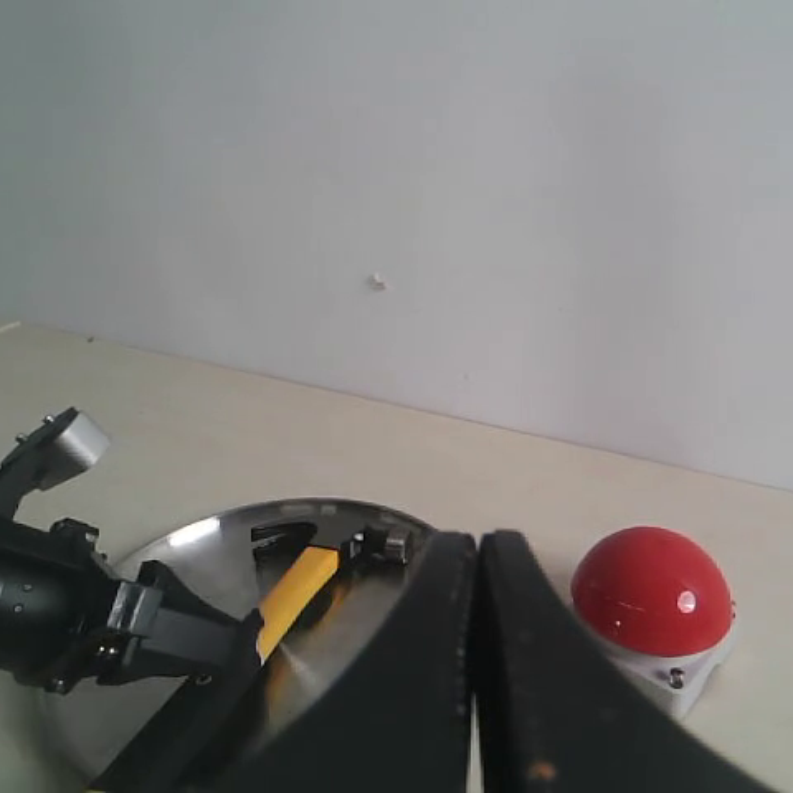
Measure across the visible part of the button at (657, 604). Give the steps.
True size: about 9.6 cm
Edges: (593, 547), (721, 662)
Apparent size = sqrt((721 - 593)^2 + (662 - 547)^2) = 172 px
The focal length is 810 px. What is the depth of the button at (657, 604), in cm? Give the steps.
Distance = focal length * true size / apparent size = 810 * 9.6 / 172 = 45.2 cm
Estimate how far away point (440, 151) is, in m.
0.65
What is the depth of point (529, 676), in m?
0.08
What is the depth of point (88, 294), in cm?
92.9
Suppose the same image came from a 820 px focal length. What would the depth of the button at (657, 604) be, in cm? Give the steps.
Distance = focal length * true size / apparent size = 820 * 9.6 / 172 = 45.8 cm
